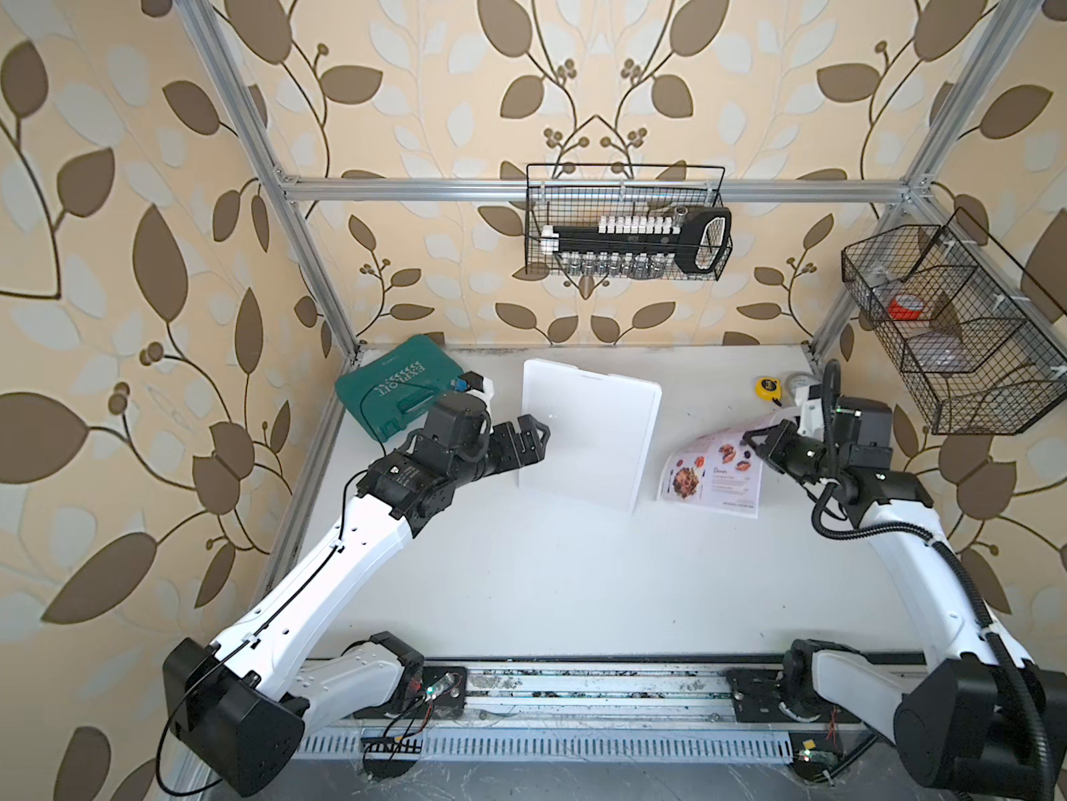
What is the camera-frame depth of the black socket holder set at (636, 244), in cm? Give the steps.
Actual size ≈ 10.4 cm
Opposite edges: (636, 215), (636, 274)
Size in the image = 274 - 215 = 59 px
Focal length ≈ 490 px
Depth = focal length × actual size / size in the image = 490 × 10.4 / 59 = 86.4 cm
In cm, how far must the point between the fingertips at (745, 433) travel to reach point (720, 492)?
10.8
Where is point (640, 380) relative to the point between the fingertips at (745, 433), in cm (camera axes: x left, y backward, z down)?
18.4, 4.6, -8.6
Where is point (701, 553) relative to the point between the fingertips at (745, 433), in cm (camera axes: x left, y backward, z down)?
6.1, -4.7, 21.4
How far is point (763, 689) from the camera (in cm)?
75.3
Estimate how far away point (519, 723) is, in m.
0.734
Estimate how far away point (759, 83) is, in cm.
80.8
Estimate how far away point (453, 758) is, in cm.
70.8
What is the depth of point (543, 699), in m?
0.762
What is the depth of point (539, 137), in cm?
87.8
